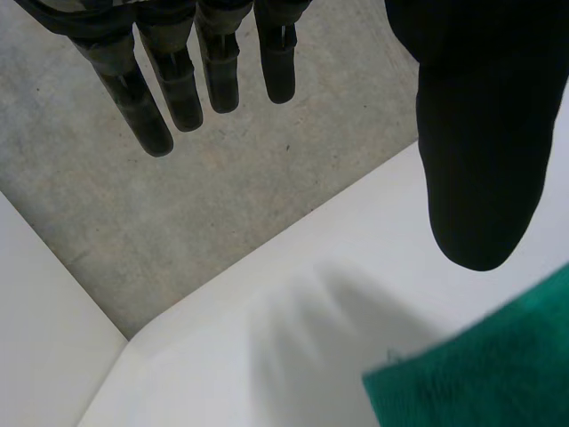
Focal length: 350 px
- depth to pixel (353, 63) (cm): 51
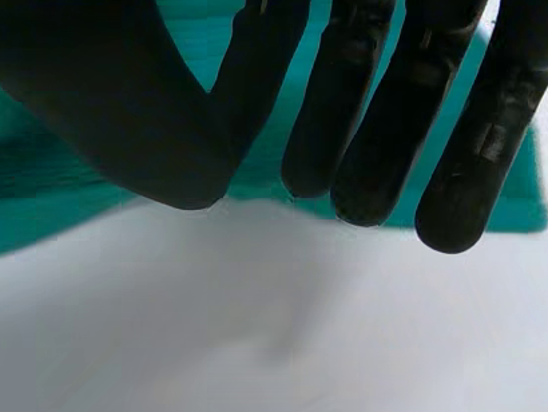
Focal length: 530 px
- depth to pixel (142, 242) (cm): 23
